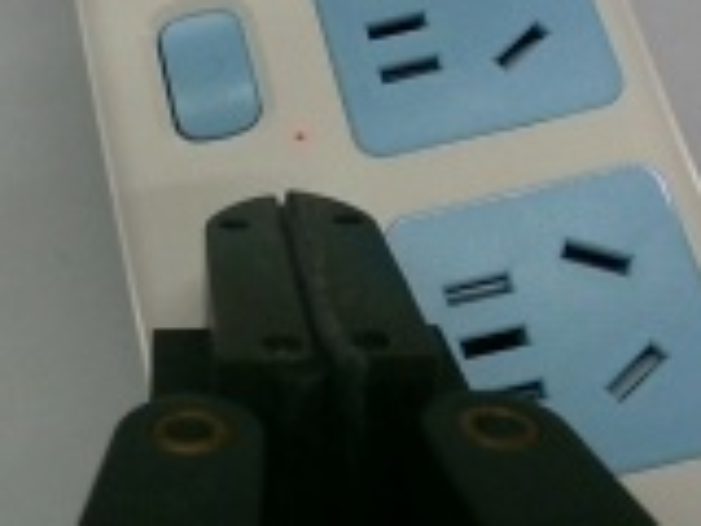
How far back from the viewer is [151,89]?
0.12 m

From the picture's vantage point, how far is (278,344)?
0.262ft

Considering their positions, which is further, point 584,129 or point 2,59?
point 2,59

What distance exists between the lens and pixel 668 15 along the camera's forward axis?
0.16 meters

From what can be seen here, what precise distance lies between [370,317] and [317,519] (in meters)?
0.02

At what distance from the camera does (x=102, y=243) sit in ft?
0.47

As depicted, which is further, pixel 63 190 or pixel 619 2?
pixel 63 190

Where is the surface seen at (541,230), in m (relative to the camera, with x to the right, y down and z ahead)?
(0.022, -0.004, 0.117)

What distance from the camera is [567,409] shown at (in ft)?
0.37

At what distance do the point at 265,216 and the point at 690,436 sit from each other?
53 millimetres

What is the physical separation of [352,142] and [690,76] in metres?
0.07

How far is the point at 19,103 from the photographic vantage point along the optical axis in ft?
0.49

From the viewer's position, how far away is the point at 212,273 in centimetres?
8.7

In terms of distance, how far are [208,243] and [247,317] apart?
0.044ft

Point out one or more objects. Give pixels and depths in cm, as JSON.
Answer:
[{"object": "strip", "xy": [414, 24], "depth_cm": 12.3}, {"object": "blue switch", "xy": [208, 72], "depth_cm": 12.1}]

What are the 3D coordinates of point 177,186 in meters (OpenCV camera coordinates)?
(-0.022, -0.010, 0.117)

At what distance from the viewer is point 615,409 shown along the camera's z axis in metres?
0.11
